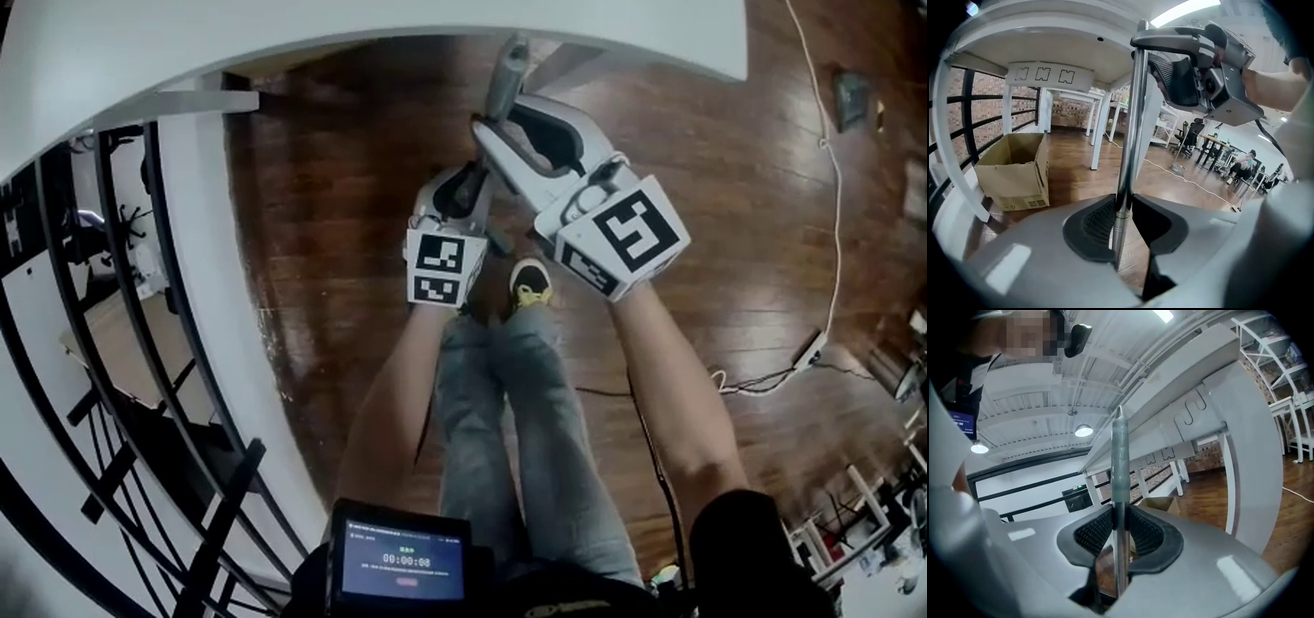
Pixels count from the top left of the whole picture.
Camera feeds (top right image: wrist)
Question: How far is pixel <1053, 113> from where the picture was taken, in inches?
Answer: around 57.5 inches

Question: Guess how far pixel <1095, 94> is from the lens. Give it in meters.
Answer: around 1.021 meters

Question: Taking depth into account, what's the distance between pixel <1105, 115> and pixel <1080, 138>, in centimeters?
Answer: around 102.0 centimeters

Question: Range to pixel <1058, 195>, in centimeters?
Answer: around 46.8 centimeters

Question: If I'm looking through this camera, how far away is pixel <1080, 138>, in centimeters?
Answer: around 147.2 centimeters

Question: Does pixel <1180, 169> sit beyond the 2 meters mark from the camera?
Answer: no

